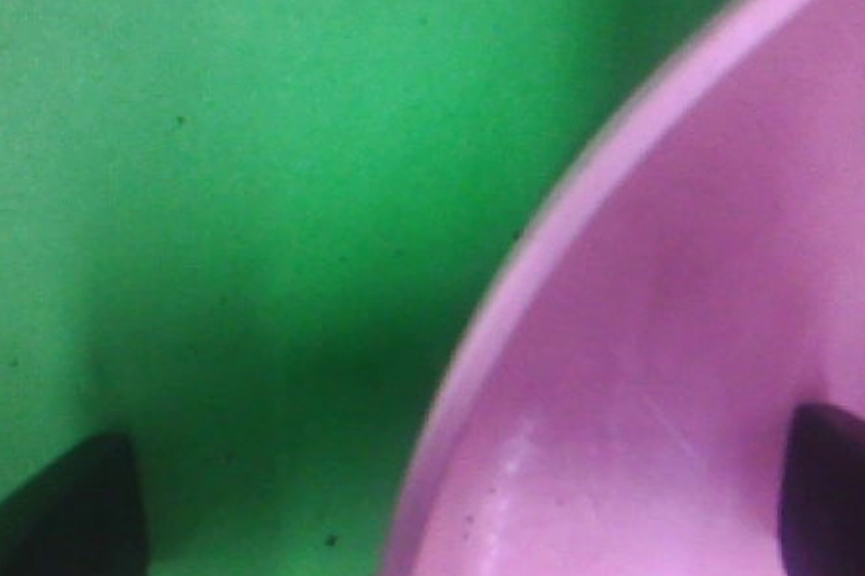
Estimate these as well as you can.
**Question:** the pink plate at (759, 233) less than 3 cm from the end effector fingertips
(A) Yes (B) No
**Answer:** (B) No

